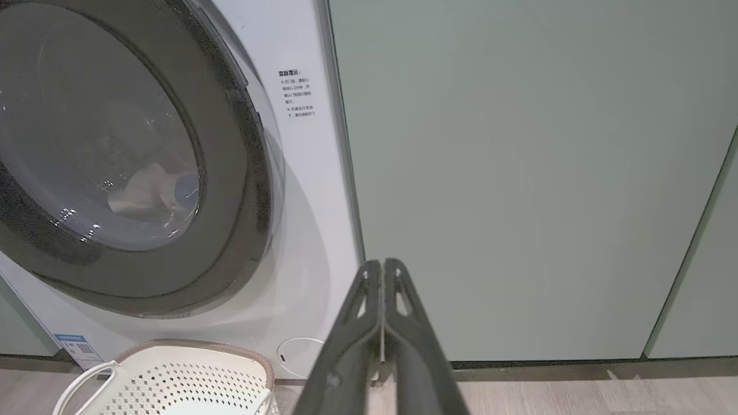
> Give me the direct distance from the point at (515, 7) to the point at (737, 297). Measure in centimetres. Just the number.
53
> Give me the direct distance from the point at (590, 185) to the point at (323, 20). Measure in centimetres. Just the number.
35
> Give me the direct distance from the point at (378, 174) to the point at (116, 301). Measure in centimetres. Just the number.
42
